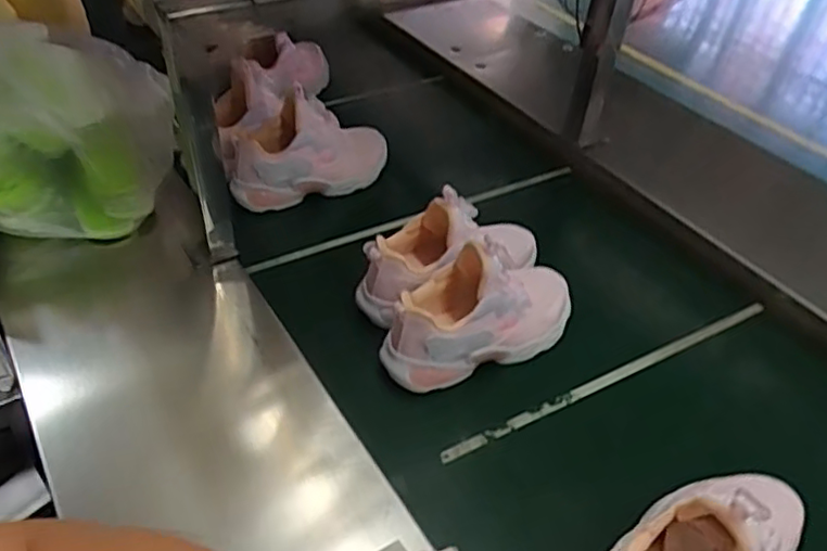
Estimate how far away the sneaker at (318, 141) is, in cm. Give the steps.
Edges: (231, 145), (387, 145)
Physical span parallel to the image plane ≈ 20.4 cm
Span in the image = 387 - 231 = 156 px
Focal length ≈ 670 px
Distance from the camera = focal length · physical span / span in the image = 670 · 20.4 / 156 = 87.6 cm
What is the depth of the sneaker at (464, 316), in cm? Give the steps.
Edges: (379, 355), (569, 289)
Physical span parallel to the image plane ≈ 19.7 cm
Span in the image = √((569 - 379)² + (355 - 289)²) = 201 px
Distance from the camera = focal length · physical span / span in the image = 670 · 19.7 / 201 = 65.7 cm
